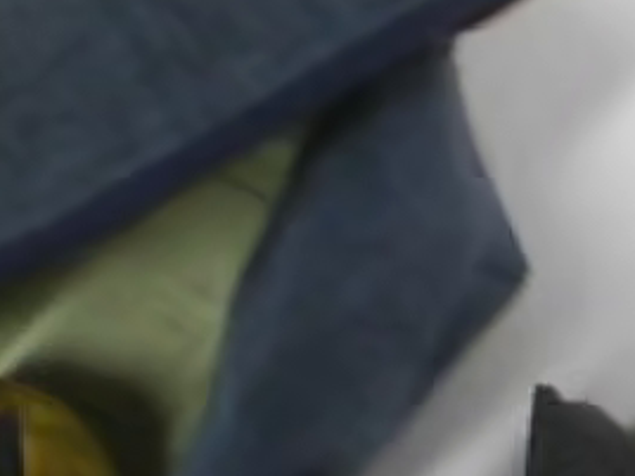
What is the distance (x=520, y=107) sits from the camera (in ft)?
1.208

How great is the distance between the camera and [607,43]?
370 mm

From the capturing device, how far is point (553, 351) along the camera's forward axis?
34.1 centimetres

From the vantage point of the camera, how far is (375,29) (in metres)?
0.168

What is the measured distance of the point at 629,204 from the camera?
1.154 ft

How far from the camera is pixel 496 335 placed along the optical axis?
345mm

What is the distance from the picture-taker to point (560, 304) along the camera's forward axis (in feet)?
1.133

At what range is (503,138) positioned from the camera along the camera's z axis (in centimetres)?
36.6

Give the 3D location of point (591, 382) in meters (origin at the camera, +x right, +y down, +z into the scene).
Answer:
(0.079, 0.042, 0.337)

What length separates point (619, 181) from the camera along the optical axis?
35.5 cm
